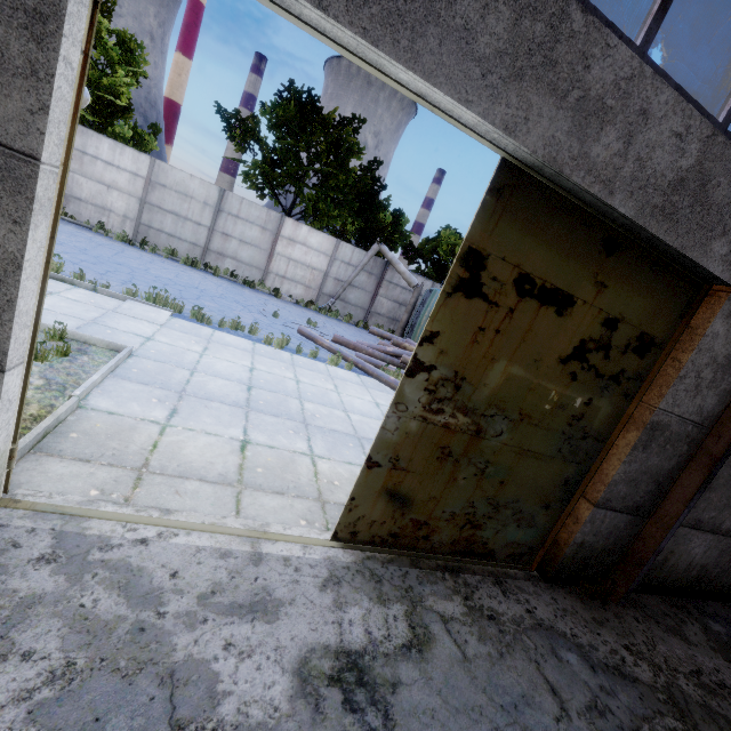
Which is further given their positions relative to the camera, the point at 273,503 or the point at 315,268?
the point at 315,268

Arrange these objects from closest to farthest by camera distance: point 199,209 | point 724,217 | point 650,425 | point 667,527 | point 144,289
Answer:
point 724,217, point 650,425, point 667,527, point 144,289, point 199,209

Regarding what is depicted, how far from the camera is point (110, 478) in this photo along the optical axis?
140 inches

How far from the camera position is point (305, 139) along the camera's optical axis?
18.2 m

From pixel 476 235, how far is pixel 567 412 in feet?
7.36

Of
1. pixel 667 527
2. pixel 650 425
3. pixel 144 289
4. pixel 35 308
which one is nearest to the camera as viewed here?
pixel 35 308

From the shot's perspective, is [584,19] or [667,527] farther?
[667,527]

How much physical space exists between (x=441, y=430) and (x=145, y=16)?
10662 cm

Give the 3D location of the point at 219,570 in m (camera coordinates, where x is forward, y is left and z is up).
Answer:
(2.99, 1.19, -1.68)

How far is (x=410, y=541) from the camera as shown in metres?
4.05

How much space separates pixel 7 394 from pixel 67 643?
5.29 ft

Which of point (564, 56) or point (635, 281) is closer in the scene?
point (564, 56)

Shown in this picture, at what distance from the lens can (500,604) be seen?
3900 millimetres

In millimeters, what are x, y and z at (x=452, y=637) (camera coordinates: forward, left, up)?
(3270, -782, -2437)

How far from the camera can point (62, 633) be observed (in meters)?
2.20

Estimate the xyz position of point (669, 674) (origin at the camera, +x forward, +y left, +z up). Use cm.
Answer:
(392, -326, -331)

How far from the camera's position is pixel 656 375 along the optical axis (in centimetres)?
404

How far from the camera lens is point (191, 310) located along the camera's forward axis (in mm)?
9469

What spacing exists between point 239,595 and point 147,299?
8.22 m

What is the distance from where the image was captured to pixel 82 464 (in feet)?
11.8

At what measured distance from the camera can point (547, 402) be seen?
3.87 meters

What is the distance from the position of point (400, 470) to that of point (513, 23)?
3.59m

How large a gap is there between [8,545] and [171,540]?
1.03 m
